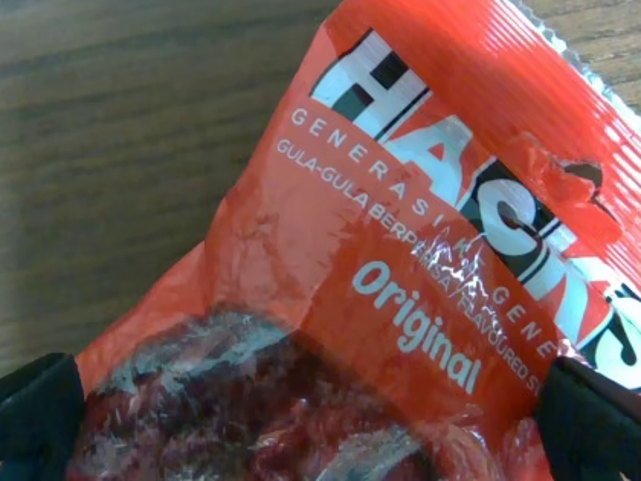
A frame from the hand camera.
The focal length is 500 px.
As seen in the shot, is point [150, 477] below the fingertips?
yes
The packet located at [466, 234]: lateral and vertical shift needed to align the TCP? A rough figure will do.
right by 3 cm; up by 3 cm
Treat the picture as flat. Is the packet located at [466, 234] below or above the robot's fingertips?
above
